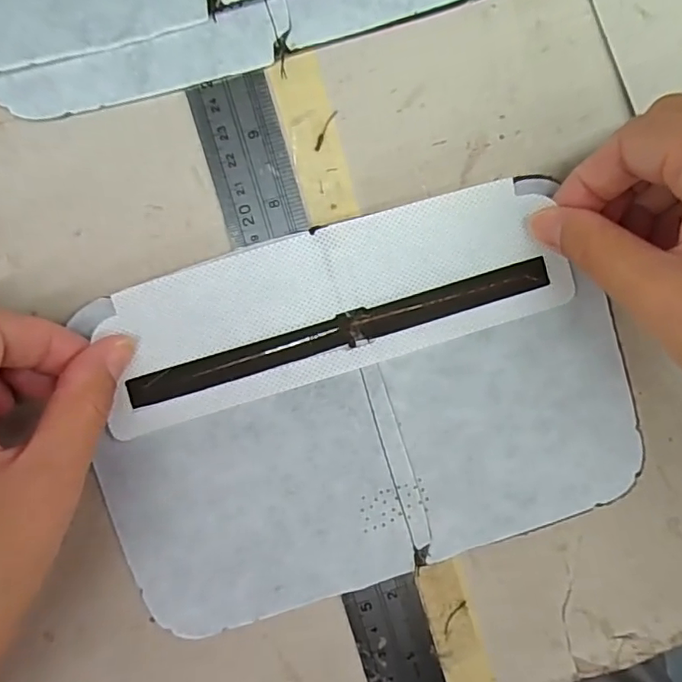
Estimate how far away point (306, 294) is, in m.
0.200
